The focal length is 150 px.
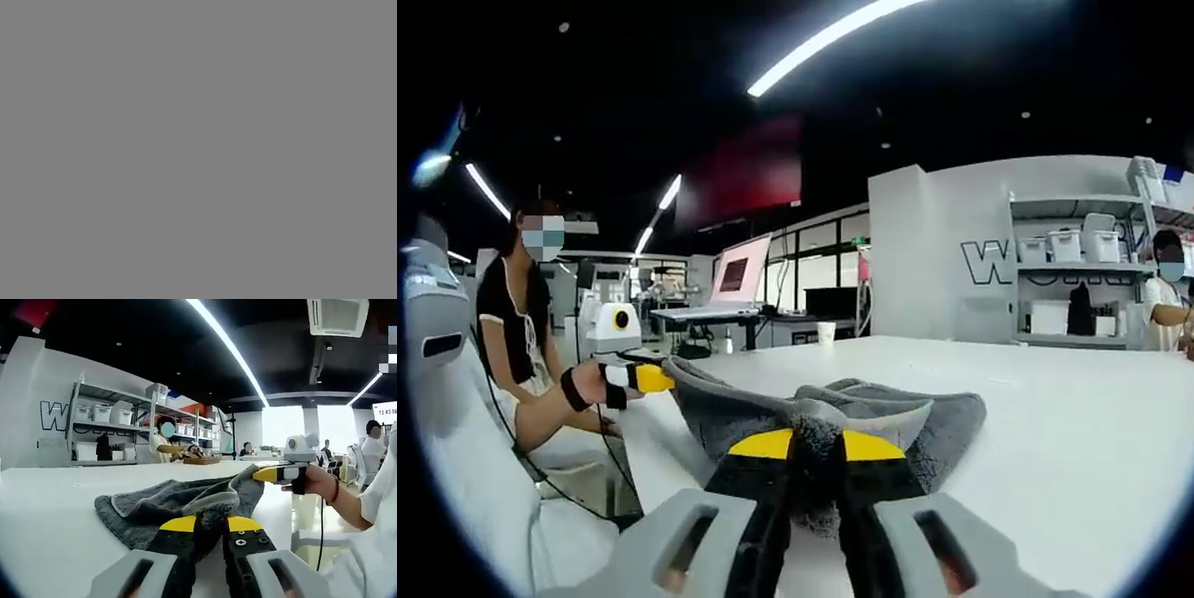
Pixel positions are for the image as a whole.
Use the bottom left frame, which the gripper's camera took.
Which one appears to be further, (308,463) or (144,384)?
(144,384)

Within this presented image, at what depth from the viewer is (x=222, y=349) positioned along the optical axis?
265.9 centimetres

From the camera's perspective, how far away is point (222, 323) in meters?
1.939

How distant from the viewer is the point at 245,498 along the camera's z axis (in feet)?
0.752

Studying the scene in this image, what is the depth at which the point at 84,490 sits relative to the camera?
0.373m

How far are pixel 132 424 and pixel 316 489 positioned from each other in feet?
10.438

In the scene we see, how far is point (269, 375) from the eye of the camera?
139.95 inches

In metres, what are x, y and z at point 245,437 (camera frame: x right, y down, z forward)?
(1.767, -0.408, 5.514)

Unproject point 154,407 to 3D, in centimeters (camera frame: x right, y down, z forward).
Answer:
(-85.0, -77.6, 279.5)

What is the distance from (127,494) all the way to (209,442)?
14.738ft

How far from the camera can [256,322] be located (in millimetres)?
1783

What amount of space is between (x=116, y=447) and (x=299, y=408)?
578.4 cm

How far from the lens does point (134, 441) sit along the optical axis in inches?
116.94

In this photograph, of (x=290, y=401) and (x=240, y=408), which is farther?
(x=240, y=408)

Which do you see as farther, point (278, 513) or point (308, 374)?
point (308, 374)

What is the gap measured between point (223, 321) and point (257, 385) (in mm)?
2082

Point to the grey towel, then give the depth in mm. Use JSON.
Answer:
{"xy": [170, 502], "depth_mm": 263}

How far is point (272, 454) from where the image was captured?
3.365 m
